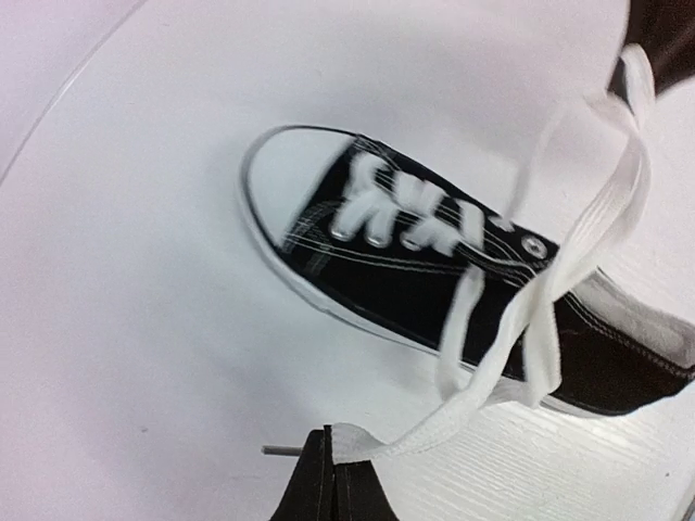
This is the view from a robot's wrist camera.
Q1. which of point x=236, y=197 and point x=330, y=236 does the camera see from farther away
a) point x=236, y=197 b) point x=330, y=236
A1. a

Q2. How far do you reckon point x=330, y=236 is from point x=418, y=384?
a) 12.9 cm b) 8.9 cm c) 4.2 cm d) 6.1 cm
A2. b

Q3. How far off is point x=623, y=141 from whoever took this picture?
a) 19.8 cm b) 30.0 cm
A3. a

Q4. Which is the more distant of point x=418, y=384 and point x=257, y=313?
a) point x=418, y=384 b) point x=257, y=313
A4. b

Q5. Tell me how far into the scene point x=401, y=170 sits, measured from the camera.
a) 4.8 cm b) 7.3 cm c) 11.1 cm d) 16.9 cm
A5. d

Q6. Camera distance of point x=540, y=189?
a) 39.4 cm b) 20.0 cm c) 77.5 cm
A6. b

